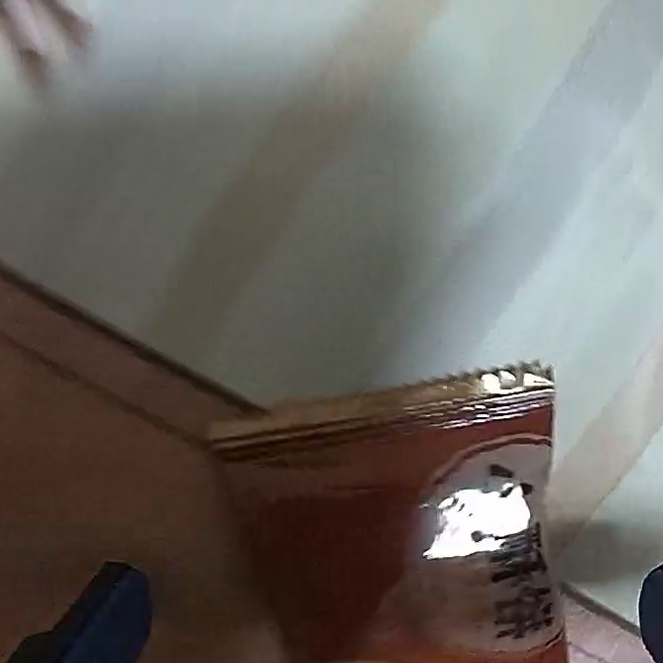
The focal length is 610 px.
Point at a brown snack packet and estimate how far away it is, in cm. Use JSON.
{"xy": [428, 622], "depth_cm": 10.6}
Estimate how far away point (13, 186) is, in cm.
9.8
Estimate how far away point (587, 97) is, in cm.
10.6
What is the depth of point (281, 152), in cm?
10.3
